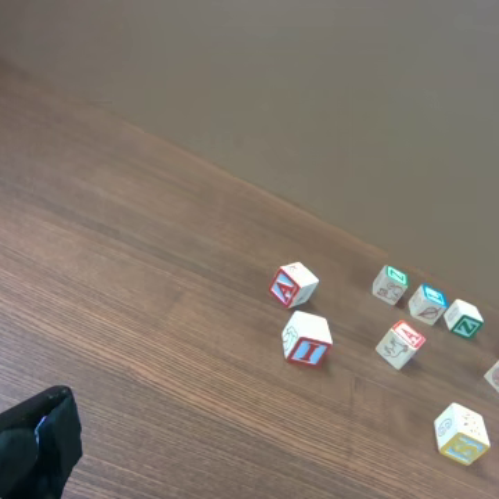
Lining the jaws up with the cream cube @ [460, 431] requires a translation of five inches to the right and eight inches down.
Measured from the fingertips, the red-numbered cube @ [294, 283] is thirteen inches away.
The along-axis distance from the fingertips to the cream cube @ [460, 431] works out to seven inches.
